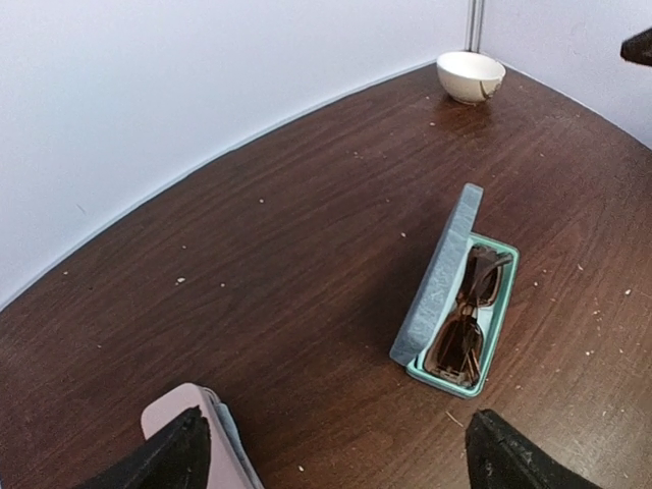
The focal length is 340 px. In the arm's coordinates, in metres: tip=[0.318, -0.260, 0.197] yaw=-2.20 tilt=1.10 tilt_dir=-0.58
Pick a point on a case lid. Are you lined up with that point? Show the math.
Case lid: at (413, 340)
Where the gripper would land if lowered vertically: (362, 465)
Gap right in the picture ~ 0.038 m
Gap up in the picture ~ 0.073 m
Picture right, in the arm's axes = (cos(yaw), sin(yaw)) = (cos(-2.20), sin(-2.20)) = (-0.589, -0.808)
Picture up, in the arm's axes = (-sin(yaw), cos(yaw)) = (0.808, -0.589)
Move = gap right * picture right + gap up * picture up = 0.038 * (-0.589, -0.808) + 0.073 * (0.808, -0.589) = (0.037, -0.074) m
Goal = tip + move = (0.318, -0.260) + (0.037, -0.074) = (0.355, -0.334) m
Length of the move = sqrt(0.037**2 + (-0.074)**2) = 0.083 m
Lined up (within 0.02 m)? 0.083 >= 0.02, so no
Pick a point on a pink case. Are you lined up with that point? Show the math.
Pink case: at (227, 474)
Where the gripper would land if lowered vertically: (362, 465)
Gap right in the picture ~ -0.095 m
Gap up in the picture ~ -0.014 m
Picture right, in the arm's axes = (cos(yaw), sin(yaw)) = (cos(-2.20), sin(-2.20)) = (-0.589, -0.808)
Picture up, in the arm's axes = (-sin(yaw), cos(yaw)) = (0.808, -0.589)
Move = gap right * picture right + gap up * picture up = -0.095 * (-0.589, -0.808) + (-0.014) * (0.808, -0.589) = (0.045, 0.085) m
Goal = tip + move = (0.318, -0.260) + (0.045, 0.085) = (0.363, -0.175) m
Length of the move = sqrt(0.045**2 + 0.085**2) = 0.096 m
Lined up (within 0.02 m)? 0.096 >= 0.02, so no
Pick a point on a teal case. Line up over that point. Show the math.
Teal case: at (433, 303)
Where the gripper would land if lowered vertically: (362, 465)
Gap right in the picture ~ 0.055 m
Gap up in the picture ~ 0.097 m
Picture right, in the arm's axes = (cos(yaw), sin(yaw)) = (cos(-2.20), sin(-2.20)) = (-0.589, -0.808)
Picture up, in the arm's axes = (-sin(yaw), cos(yaw)) = (0.808, -0.589)
Move = gap right * picture right + gap up * picture up = 0.055 * (-0.589, -0.808) + 0.097 * (0.808, -0.589) = (0.046, -0.102) m
Goal = tip + move = (0.318, -0.260) + (0.046, -0.102) = (0.364, -0.362) m
Length of the move = sqrt(0.046**2 + (-0.102)**2) = 0.112 m
Lined up already (within 0.02 m)? 0.112 >= 0.02, so no
